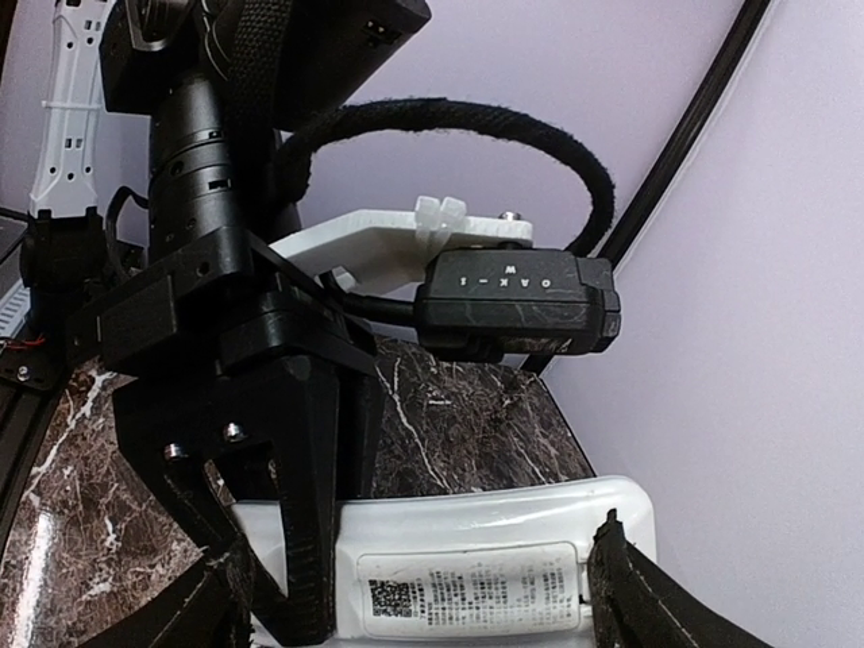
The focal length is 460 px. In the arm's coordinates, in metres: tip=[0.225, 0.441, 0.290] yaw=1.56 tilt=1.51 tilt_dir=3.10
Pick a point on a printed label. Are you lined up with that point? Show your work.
Printed label: pixel (490, 593)
Where the gripper would land if lowered vertically: (384, 593)
Gap right in the image ~ 0.021 m
Gap up in the image ~ -0.002 m
Image right, in the arm's axes = (cos(yaw), sin(yaw)) = (cos(1.56), sin(1.56)) = (0.011, 1.000)
Image up, in the arm's axes = (-sin(yaw), cos(yaw)) = (-1.000, 0.011)
Move = gap right * image right + gap up * image up = 0.021 * (0.011, 1.000) + (-0.002) * (-1.000, 0.011) = (0.002, 0.021) m
Goal = tip + move = (0.225, 0.441) + (0.002, 0.021) = (0.227, 0.462) m
Length of the move = sqrt(0.002**2 + 0.021**2) = 0.021 m
Lined up (within 0.02 m)? 0.021 >= 0.02, so no
